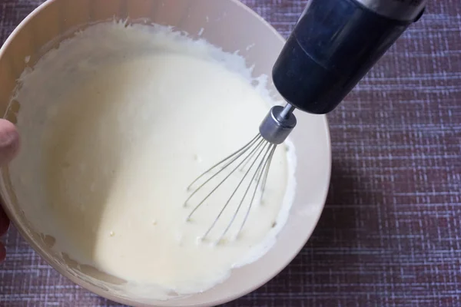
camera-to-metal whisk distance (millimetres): 477
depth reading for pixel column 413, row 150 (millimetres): 497
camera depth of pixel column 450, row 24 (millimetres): 523
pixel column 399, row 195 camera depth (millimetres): 487
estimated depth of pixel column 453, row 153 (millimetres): 497
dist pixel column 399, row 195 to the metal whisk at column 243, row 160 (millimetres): 113
